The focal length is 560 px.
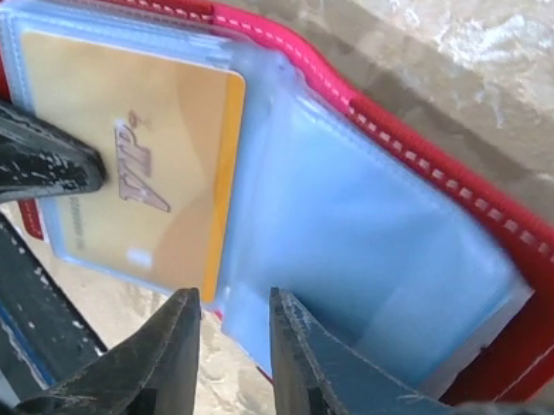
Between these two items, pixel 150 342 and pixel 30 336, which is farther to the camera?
pixel 30 336

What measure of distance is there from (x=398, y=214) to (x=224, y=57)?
5.0cm

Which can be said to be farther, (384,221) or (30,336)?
(30,336)

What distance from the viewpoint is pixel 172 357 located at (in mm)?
95

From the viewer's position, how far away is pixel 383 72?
131 mm

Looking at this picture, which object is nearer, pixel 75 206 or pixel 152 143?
pixel 152 143

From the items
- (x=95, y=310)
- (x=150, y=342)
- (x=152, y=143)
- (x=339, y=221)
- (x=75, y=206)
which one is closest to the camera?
(x=150, y=342)

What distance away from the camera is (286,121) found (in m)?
0.119

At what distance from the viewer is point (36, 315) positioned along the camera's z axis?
295mm

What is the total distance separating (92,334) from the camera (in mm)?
260

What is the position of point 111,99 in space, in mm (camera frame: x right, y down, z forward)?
(-40, -26, 134)

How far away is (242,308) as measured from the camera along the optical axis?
0.165m

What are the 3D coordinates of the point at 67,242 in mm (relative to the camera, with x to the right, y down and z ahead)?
(-69, 12, 179)

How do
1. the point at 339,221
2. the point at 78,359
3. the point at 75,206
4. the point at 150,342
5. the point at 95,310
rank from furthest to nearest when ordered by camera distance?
the point at 78,359
the point at 95,310
the point at 75,206
the point at 339,221
the point at 150,342

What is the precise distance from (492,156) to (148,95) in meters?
0.077

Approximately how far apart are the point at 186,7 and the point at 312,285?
70mm

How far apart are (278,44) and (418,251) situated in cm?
5.2

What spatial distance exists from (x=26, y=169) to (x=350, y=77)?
3.51 inches

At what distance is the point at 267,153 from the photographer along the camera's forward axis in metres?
0.129

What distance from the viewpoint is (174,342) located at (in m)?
0.102

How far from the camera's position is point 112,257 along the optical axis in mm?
179

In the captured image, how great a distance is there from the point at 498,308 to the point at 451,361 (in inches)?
0.71

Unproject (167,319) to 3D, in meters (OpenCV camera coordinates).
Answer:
(-0.023, 0.024, 0.115)
